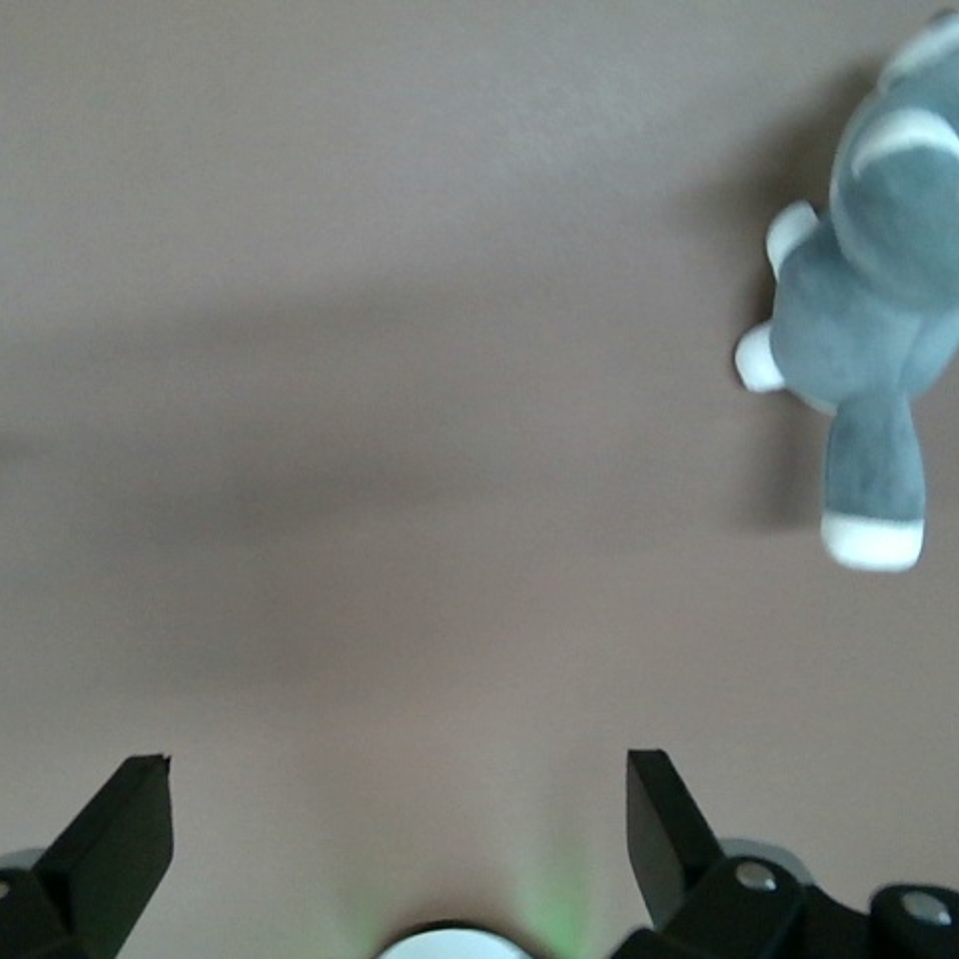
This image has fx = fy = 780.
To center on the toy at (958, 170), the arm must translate right.
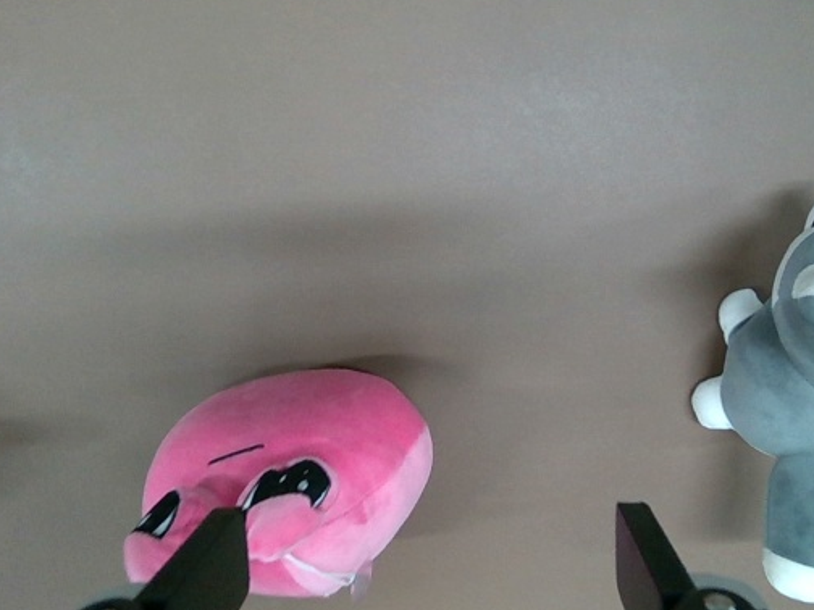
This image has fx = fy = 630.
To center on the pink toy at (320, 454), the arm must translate left.
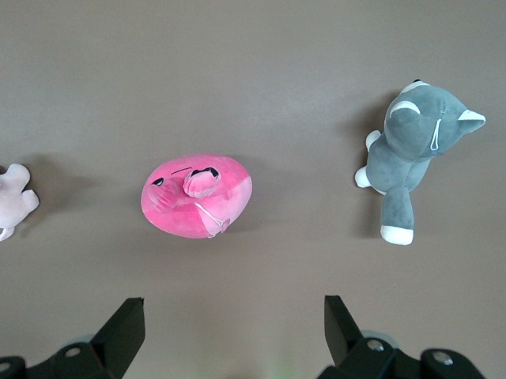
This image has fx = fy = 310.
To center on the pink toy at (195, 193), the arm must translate left.
